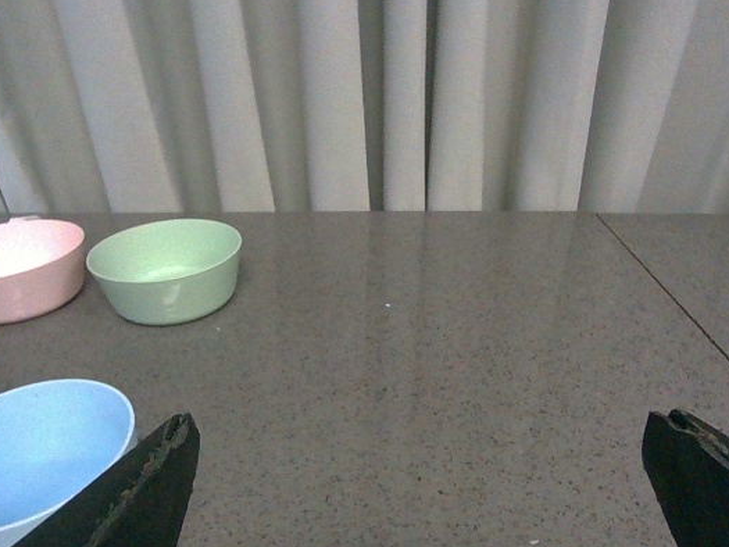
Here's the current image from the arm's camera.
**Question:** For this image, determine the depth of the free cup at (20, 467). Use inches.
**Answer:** 9.1

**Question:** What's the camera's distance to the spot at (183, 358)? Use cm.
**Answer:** 38.4

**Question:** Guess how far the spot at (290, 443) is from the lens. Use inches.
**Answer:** 12.2

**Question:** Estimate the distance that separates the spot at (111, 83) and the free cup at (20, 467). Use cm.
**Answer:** 46.3

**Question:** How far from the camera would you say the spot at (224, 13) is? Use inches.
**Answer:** 21.3

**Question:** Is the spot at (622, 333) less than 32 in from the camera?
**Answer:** Yes.

